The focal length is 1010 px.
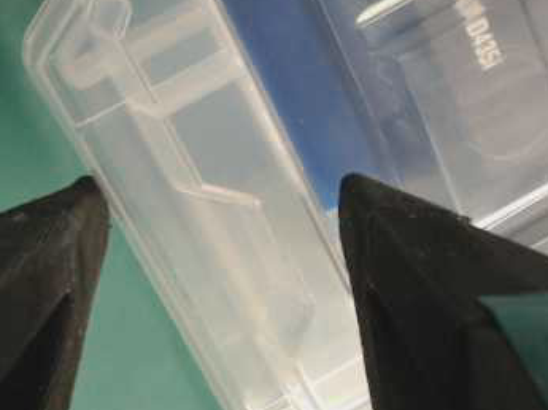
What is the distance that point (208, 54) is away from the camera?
172 mm

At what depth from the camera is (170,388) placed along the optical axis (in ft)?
1.171

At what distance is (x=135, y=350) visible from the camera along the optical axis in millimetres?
348

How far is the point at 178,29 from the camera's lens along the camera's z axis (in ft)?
0.544

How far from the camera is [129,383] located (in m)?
0.352
